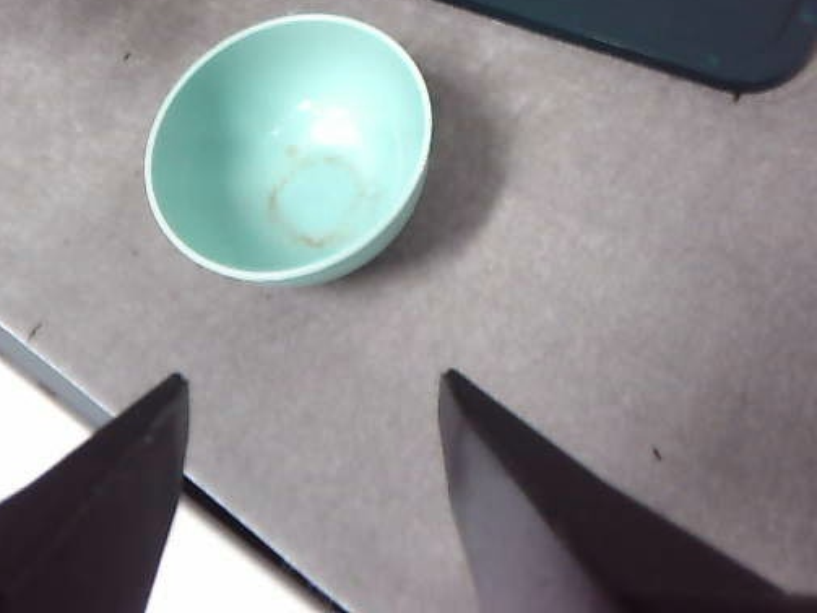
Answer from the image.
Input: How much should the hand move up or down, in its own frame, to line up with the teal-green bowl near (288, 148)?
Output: Down: 23 millimeters.
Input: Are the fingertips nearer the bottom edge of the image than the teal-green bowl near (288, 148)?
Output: Yes.
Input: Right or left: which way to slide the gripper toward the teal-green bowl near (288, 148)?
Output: Left.
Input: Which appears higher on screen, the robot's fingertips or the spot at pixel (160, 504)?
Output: The robot's fingertips.
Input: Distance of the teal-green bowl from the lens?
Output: Approximately 352 millimeters.
